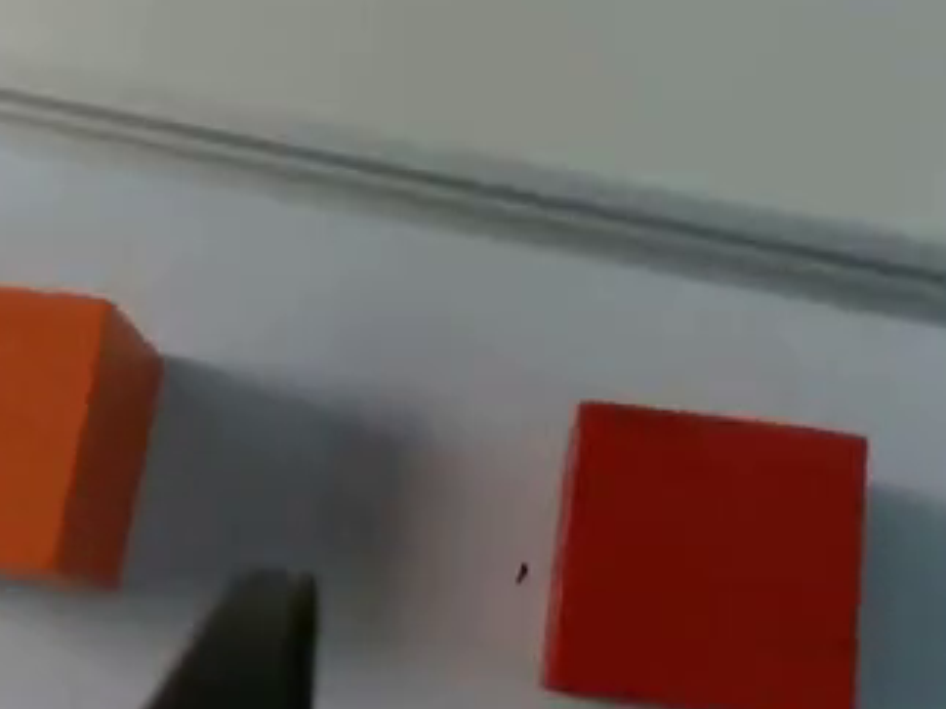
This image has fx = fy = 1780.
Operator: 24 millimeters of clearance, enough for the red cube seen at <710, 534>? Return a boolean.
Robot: False
